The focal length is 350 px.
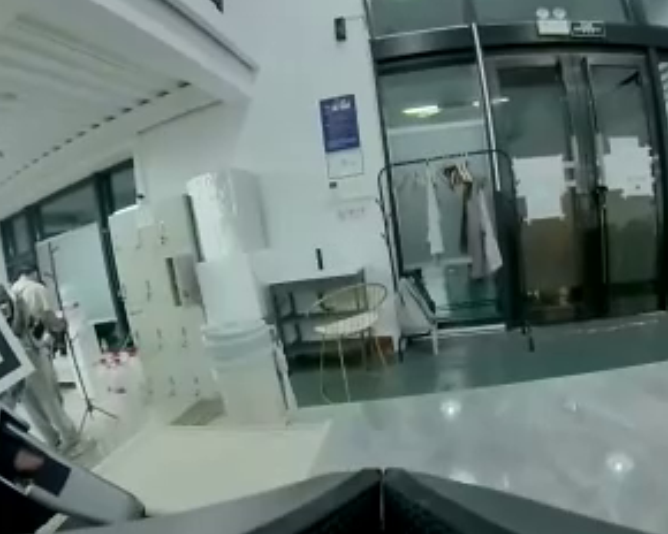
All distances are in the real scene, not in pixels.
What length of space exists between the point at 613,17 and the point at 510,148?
1739 mm

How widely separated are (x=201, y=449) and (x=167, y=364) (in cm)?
292.1

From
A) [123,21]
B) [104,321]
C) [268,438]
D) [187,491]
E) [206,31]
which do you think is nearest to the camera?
[187,491]

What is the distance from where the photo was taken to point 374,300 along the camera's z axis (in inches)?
105.33

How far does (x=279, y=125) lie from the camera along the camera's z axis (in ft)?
9.28

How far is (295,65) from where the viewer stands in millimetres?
2749

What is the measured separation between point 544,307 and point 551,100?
1.78m

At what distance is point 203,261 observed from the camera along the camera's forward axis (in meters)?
2.75

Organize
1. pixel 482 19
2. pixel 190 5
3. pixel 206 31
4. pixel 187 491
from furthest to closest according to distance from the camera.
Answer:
pixel 482 19 > pixel 206 31 > pixel 190 5 > pixel 187 491

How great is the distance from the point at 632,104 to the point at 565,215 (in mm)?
1206

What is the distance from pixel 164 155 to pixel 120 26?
1.66 metres

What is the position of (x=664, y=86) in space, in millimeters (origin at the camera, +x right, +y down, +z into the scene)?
(2861, -1746, 2163)

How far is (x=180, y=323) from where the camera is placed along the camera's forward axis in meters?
2.77

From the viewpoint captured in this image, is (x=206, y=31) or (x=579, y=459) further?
(x=206, y=31)

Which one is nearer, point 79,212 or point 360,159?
point 360,159

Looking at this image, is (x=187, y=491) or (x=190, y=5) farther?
(x=190, y=5)

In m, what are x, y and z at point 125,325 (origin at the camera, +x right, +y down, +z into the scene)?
(-2.451, 0.635, 3.823)

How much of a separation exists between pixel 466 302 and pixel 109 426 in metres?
3.18

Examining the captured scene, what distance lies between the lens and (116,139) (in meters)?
3.26

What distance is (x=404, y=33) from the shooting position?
105.44 inches

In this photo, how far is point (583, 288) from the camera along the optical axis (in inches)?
99.43

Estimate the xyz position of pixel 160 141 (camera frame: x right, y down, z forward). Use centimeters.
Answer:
(-165.2, -119.7, 315.7)

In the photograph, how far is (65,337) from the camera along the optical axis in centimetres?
298.2
